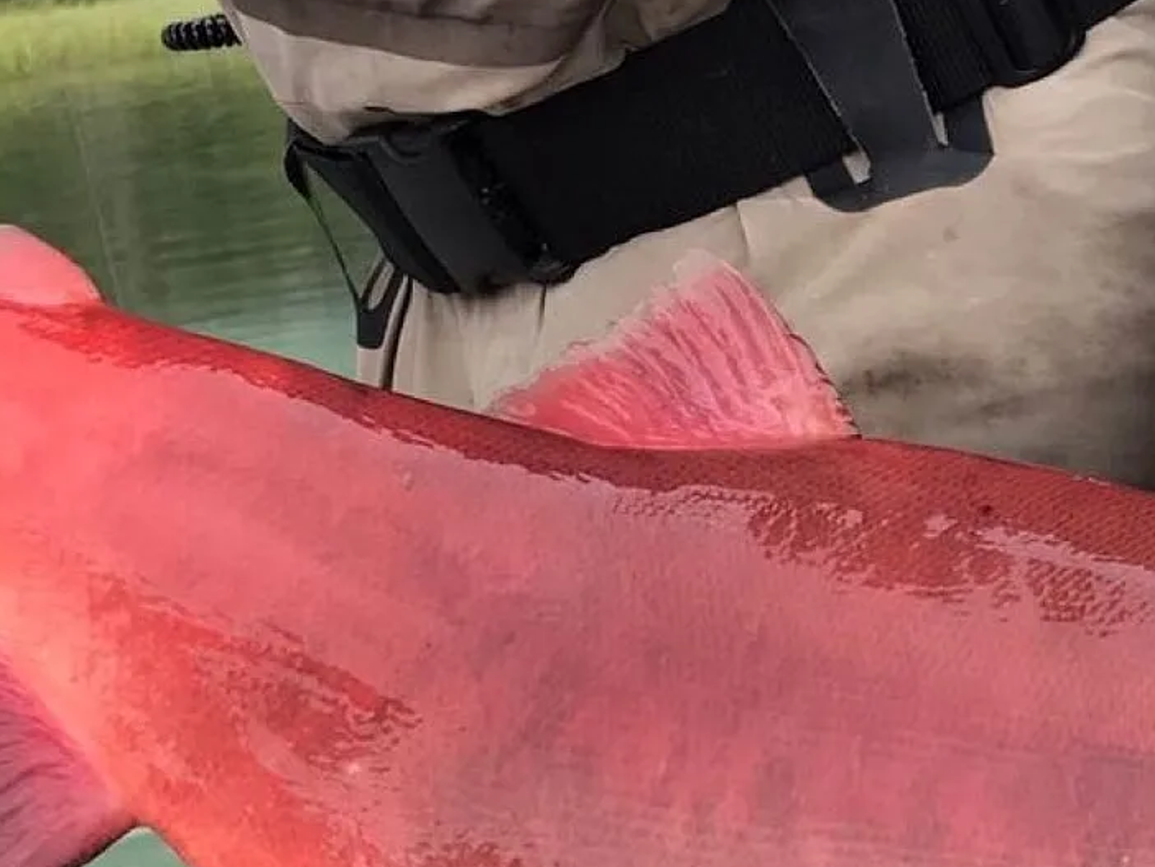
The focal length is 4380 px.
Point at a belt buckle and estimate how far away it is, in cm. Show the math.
Location: (438, 204)
Edge pixels: (300, 134), (556, 282)
Size in pixels = sqrt((556 - 300)^2 + (282 - 134)^2) = 296 px
Real size: about 9.3 cm
Distance = focal length * real size / size in pixels = 4380 * 9.3 / 296 = 137.6 cm
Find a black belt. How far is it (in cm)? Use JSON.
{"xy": [793, 78], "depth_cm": 130.7}
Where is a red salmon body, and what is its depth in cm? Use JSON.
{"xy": [833, 764], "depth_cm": 107.0}
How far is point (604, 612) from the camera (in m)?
1.086
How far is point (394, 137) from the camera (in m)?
1.374
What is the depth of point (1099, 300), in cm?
132.1
